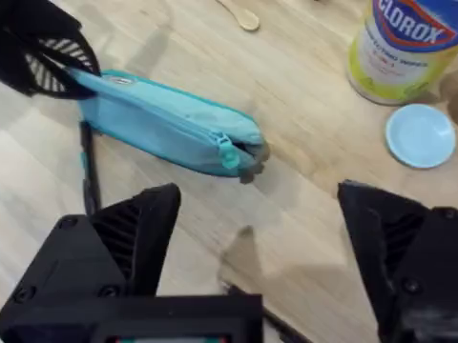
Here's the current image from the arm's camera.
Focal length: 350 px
> Measure the bag seen at column 200, row 134 for me, longest side. Use centimeters. Digits only.
20.5
> Can the hand, opened 10 centimeters, get around the light blue plate seen at column 421, row 136?
yes
> The bag seen at column 200, row 134 and the wooden spoon seen at column 247, row 19: which is further from the camera?
wooden spoon
> Can you tell how far the Clorox canister seen at column 412, row 37 is from the camera? Use centimeters. Digits only.
30.6
